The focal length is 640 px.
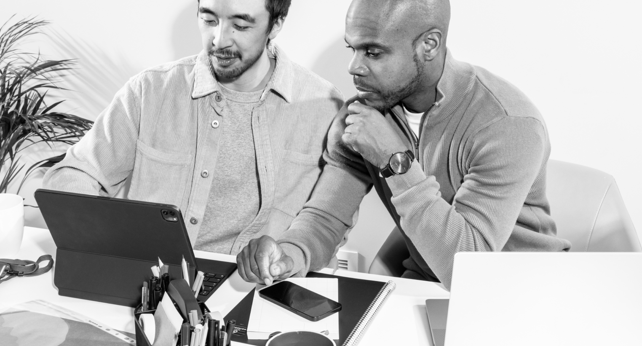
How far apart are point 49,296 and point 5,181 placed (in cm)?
148

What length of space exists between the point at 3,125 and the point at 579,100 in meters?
2.09

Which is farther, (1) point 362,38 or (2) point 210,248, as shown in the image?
(2) point 210,248

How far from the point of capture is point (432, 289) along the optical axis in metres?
1.28

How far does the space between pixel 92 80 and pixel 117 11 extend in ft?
1.03

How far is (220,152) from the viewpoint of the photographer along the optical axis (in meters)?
1.75

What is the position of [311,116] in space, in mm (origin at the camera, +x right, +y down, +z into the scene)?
(-25, -157, 1754)

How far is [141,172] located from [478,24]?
117 cm

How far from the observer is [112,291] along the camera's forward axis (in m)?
1.19

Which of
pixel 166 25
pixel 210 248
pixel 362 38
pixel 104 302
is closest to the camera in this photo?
pixel 104 302

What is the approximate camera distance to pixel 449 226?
4.31ft

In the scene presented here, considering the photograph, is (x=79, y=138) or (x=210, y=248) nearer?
(x=210, y=248)

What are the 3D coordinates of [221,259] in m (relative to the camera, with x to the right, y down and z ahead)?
(-0.22, 0.19, 1.40)

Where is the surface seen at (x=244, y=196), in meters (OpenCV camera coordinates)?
(-0.21, 0.07, 1.76)

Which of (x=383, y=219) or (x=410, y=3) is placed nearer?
(x=410, y=3)

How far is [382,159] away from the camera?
1401 millimetres

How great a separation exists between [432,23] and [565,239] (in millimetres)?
607

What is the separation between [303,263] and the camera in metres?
1.32

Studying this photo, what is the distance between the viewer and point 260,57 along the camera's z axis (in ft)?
5.77

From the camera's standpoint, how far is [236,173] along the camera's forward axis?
175 cm

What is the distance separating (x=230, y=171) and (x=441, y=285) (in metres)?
0.70

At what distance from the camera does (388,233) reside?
2401mm

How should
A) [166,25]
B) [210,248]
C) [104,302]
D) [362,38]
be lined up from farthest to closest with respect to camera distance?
[166,25], [210,248], [362,38], [104,302]
